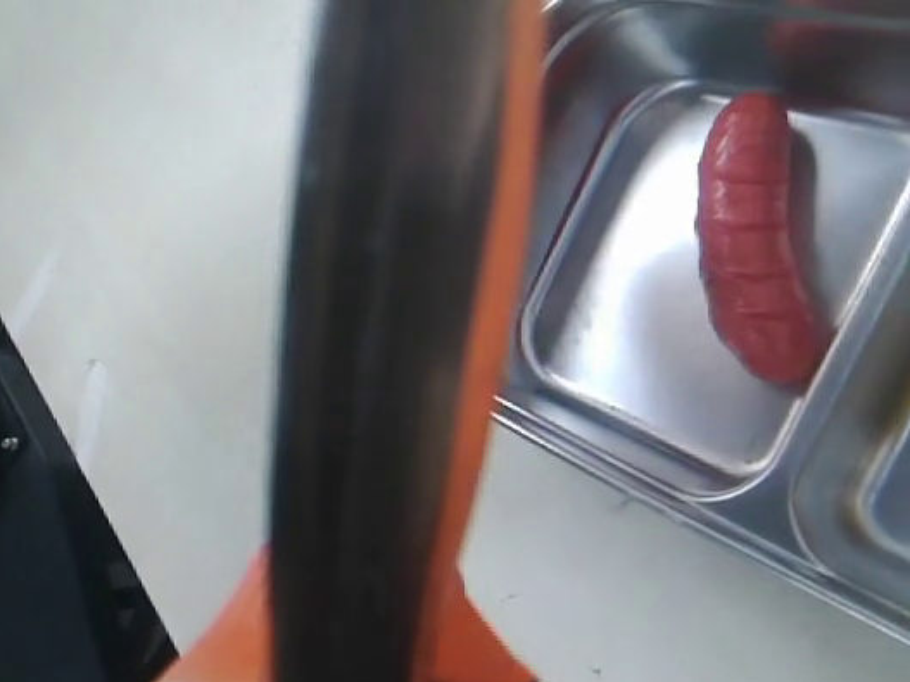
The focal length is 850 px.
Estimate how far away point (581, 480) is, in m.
0.32
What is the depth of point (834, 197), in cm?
27.4
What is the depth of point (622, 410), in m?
0.31
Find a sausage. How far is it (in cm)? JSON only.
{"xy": [752, 240], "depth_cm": 27.0}
